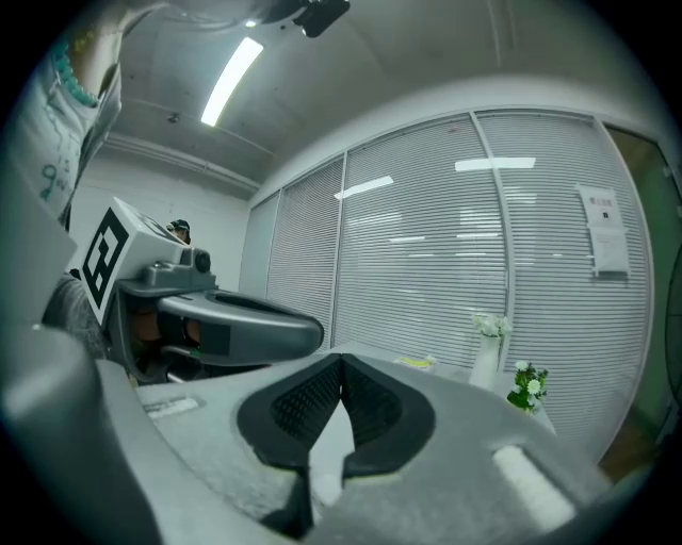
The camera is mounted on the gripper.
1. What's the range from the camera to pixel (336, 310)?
125 cm
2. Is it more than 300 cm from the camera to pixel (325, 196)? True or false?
False
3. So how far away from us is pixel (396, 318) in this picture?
95 cm
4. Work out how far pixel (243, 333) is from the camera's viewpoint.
7 cm
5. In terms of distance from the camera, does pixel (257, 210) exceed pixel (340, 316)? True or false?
True
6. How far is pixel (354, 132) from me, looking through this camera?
135 cm
